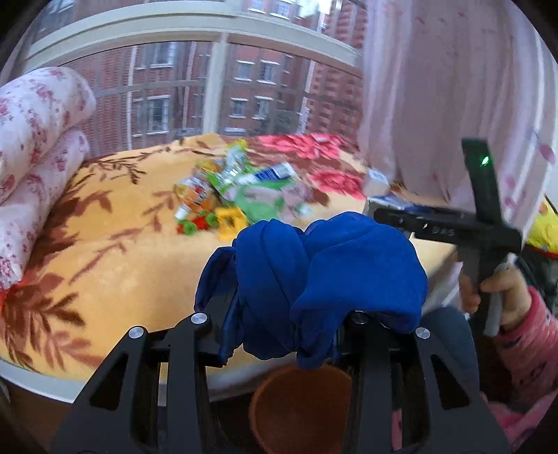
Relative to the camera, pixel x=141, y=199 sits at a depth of 34.3 cm.
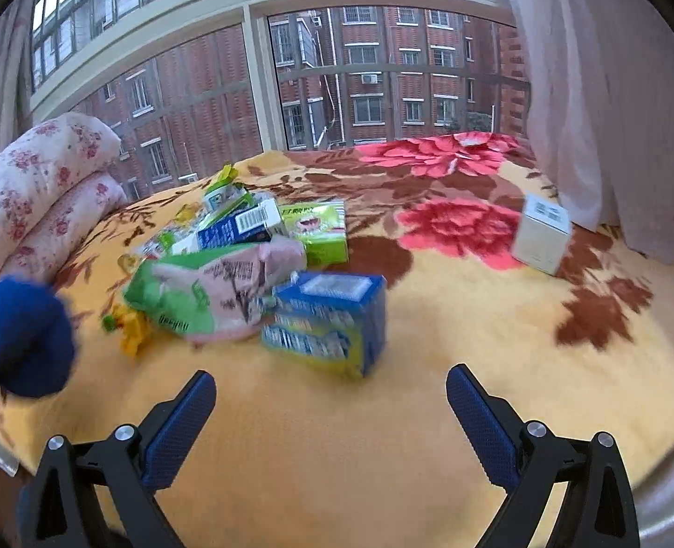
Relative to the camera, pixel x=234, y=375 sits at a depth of 18.1 cm.
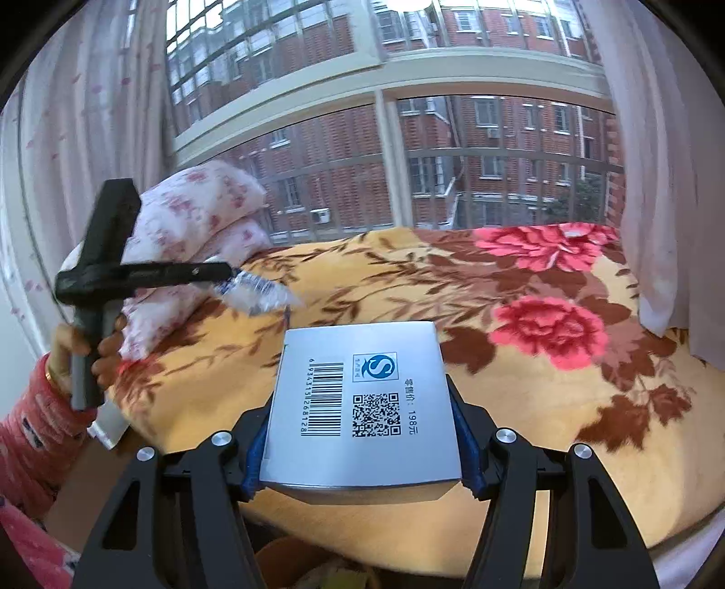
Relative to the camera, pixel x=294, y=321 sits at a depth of 49.0 cm.
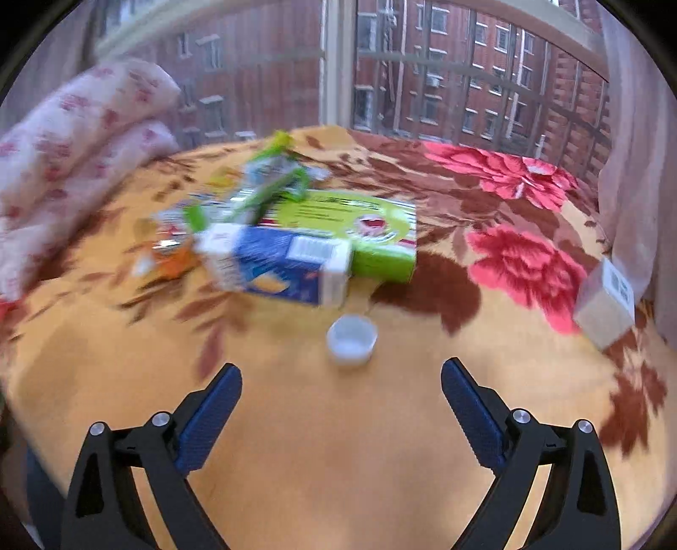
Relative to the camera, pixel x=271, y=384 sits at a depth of 14.8 cm.
